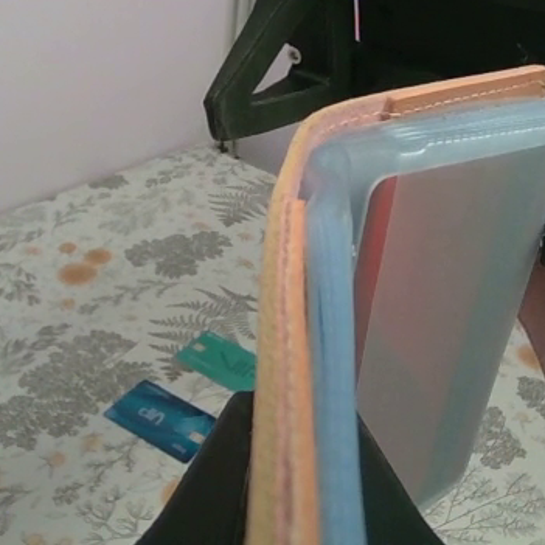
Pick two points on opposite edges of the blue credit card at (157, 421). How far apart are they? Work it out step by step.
Real size ~ 4.6 cm
Edge pixels: (147, 440), (174, 394)
Apparent size = sqrt((174 - 147)**2 + (440 - 394)**2) = 53 px
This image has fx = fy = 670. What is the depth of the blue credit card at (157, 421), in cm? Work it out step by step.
Distance = focal length * real size / apparent size = 670 * 4.6 / 53 = 58.2 cm
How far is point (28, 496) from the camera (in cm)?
46.6
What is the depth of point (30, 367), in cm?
58.0
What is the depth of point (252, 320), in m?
0.679
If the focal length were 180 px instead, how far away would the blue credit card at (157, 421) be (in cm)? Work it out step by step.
Distance = focal length * real size / apparent size = 180 * 4.6 / 53 = 15.6 cm
